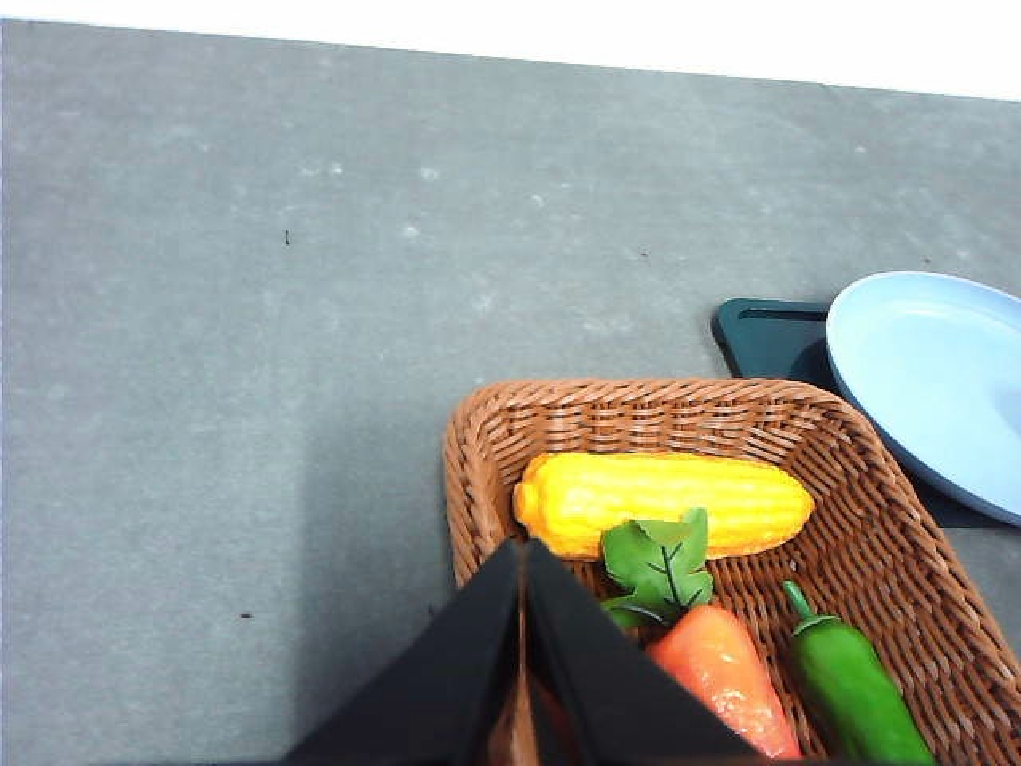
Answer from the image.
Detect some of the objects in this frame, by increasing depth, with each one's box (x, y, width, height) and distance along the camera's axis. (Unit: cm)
- orange toy carrot: [648, 605, 153, 153]; 26.2 cm
- green toy chili pepper: [783, 581, 153, 183]; 26.7 cm
- yellow toy corn: [514, 453, 300, 107]; 28.5 cm
- brown wicker basket: [445, 378, 576, 388]; 31.6 cm
- dark green tray: [712, 298, 293, 230]; 46.6 cm
- light blue plate: [826, 271, 195, 254]; 47.5 cm

